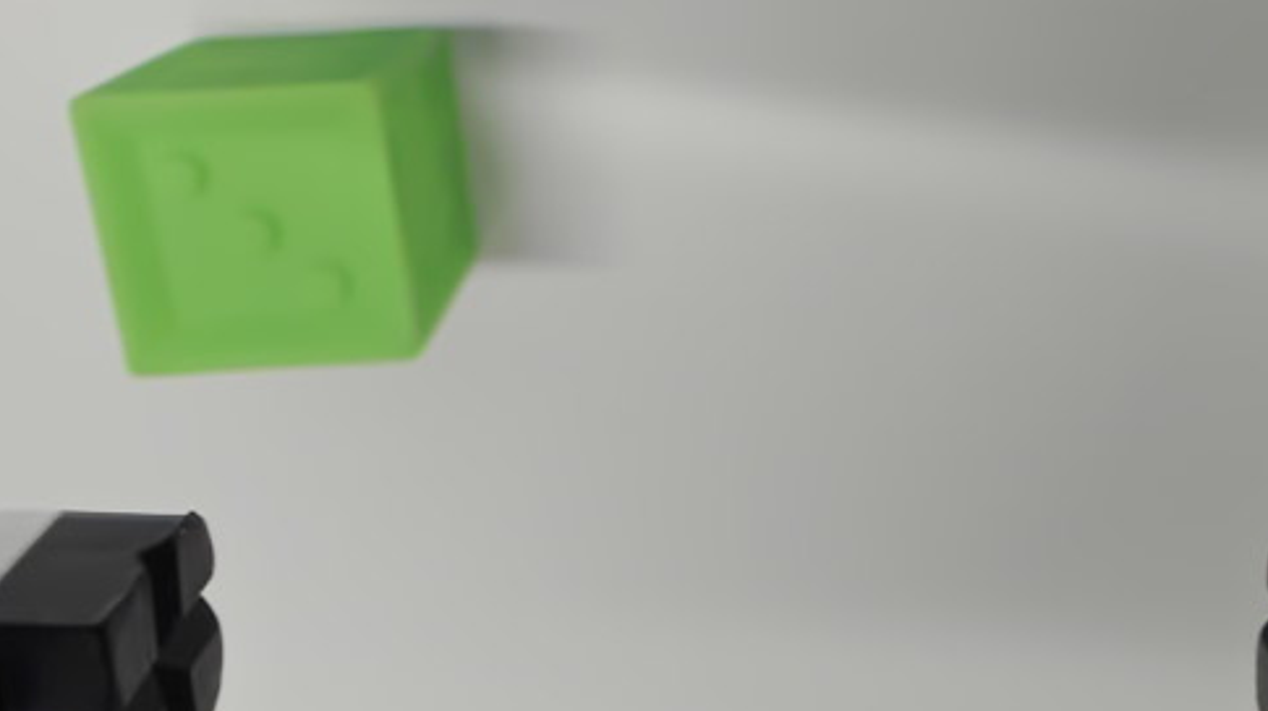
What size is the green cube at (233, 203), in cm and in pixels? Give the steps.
Real size ≈ 7.0 cm
Edge pixels: (95, 212), (466, 189)
Size in the image = √((466 − 95)² + (212 − 189)²) = 372 px
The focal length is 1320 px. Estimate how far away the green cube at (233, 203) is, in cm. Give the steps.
Distance = focal length × real size / size in the image = 1320 × 7.0 / 372 = 24.8 cm
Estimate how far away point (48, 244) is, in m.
0.294
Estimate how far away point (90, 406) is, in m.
0.306
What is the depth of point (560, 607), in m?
0.322
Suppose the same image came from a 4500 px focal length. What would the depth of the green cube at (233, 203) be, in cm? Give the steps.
Distance = focal length × real size / size in the image = 4500 × 7.0 / 372 = 84.7 cm
